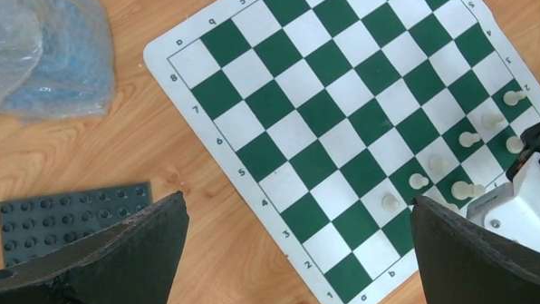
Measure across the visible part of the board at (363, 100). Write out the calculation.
Actual span ≈ 33.5 cm
Opposite edges: (238, 192), (488, 9)
Span in pixels = √((488 − 238)² + (192 − 9)²) = 310 px
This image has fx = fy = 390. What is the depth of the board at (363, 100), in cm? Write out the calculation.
Depth = focal length × actual span ÷ span in pixels = 390 × 33.5 ÷ 310 = 42.1 cm
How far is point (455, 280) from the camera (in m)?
0.108
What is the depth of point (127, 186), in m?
0.356
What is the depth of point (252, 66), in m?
0.388
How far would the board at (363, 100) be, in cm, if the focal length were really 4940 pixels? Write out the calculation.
Depth = focal length × actual span ÷ span in pixels = 4940 × 33.5 ÷ 310 = 533.8 cm
